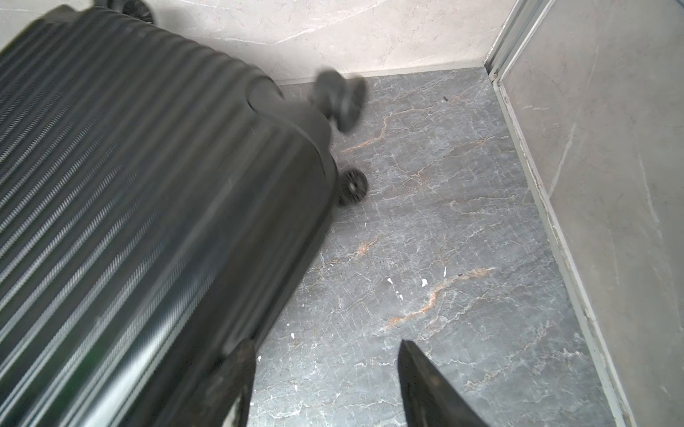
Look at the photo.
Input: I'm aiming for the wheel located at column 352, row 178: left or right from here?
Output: right
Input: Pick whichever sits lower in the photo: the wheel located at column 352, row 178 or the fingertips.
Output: the fingertips
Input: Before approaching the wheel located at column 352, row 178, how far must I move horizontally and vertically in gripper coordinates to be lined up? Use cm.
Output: 3.2 right / 4.2 down
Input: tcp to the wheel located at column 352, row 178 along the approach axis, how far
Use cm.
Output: 31.9
